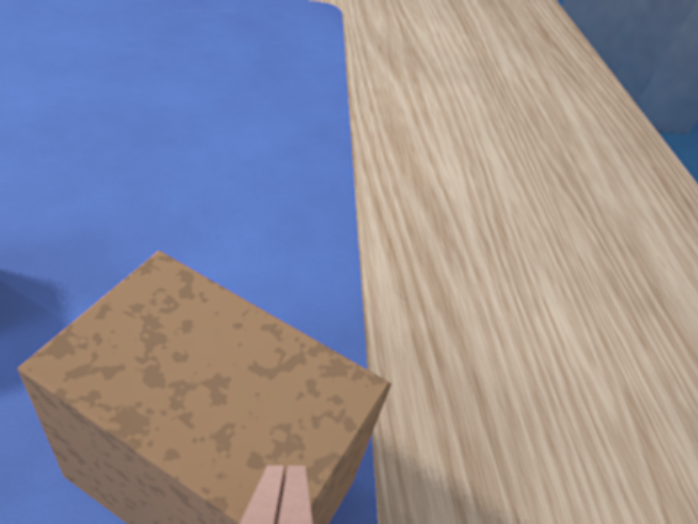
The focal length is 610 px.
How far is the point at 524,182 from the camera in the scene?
293 millimetres

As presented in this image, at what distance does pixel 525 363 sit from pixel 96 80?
237mm

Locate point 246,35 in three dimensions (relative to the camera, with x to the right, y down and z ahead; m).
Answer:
(-0.059, -0.130, 0.347)

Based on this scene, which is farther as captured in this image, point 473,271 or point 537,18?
point 537,18

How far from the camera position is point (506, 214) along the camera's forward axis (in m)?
0.28

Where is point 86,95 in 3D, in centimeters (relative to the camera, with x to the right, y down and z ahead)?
(-12.5, -7.9, 28.5)

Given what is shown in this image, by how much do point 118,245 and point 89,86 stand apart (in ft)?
0.36

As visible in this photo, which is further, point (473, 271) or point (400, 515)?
point (473, 271)

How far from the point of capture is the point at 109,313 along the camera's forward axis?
137mm

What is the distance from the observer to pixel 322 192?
26.4 centimetres

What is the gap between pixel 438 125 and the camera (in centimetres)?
31.6

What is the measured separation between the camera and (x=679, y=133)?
7.282 ft

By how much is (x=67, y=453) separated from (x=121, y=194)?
0.12 m

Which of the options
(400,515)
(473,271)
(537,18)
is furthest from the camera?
(537,18)

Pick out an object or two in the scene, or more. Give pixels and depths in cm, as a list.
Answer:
- box (197, 402): 12.6 cm

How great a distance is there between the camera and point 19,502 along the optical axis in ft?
0.52

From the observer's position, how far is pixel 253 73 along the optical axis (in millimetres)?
321

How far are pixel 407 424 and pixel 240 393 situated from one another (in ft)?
0.27
